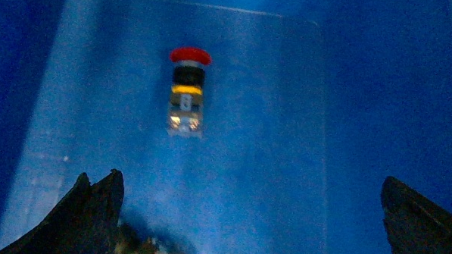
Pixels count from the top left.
Question: Compared with the jaws, is the red button at (188, 90) on the left or the right?
Answer: Looks like left.

Question: Please estimate how far the red button at (188, 90) lies ahead of the gripper tips along its pointing axis.
Answer: 18.3 cm from the fingertips.

